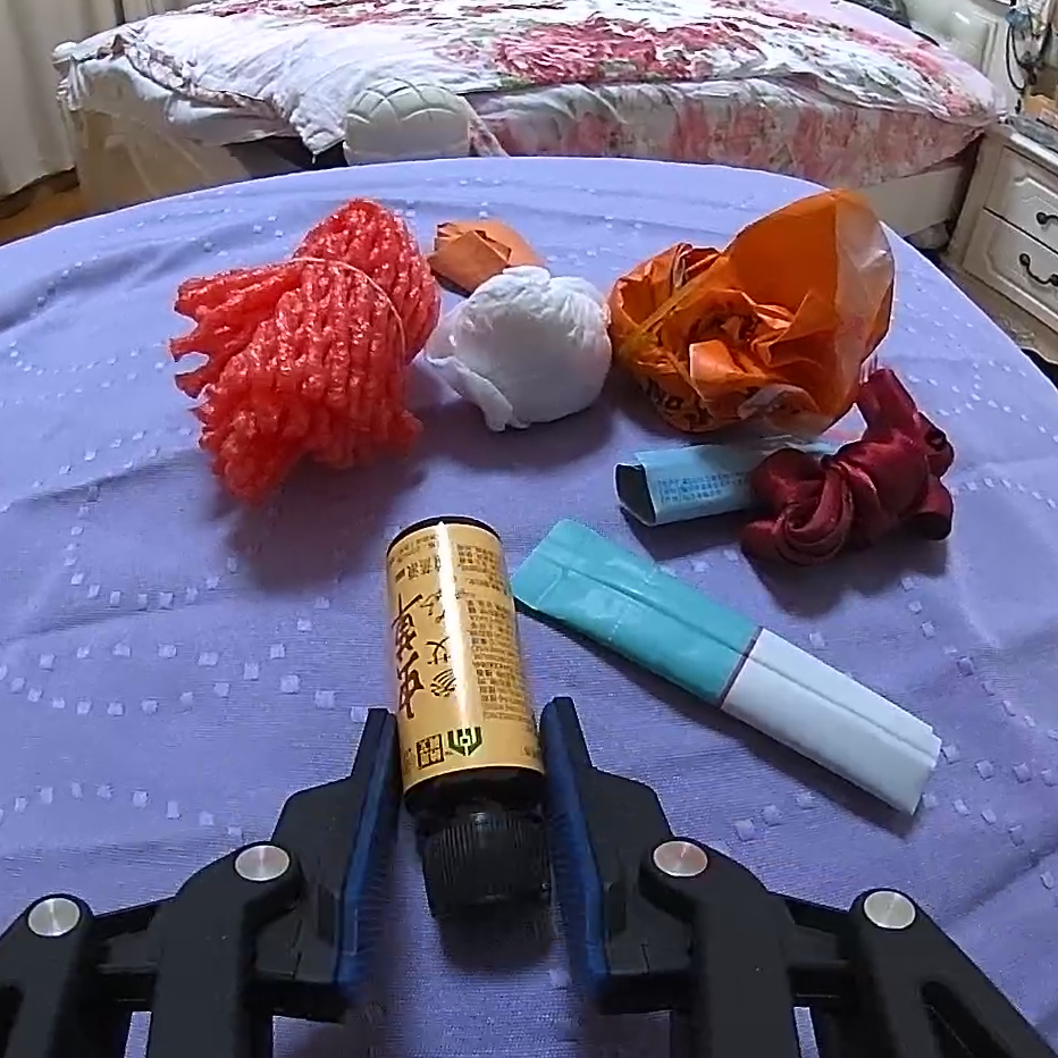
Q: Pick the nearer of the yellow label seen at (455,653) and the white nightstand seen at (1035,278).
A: yellow label
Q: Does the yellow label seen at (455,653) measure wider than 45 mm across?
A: no
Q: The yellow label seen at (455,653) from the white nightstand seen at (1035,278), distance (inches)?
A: 73.7
